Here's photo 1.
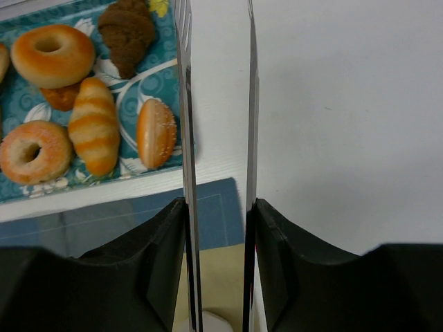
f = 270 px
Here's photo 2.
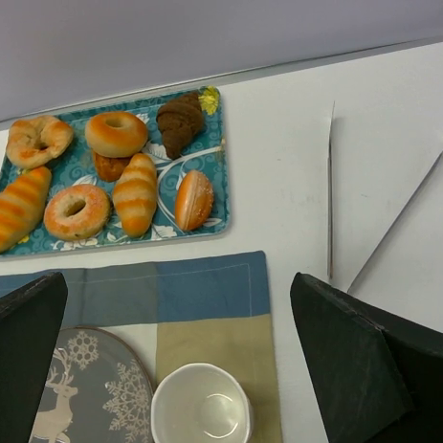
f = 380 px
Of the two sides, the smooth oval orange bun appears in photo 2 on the left.
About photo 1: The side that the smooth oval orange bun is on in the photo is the left.
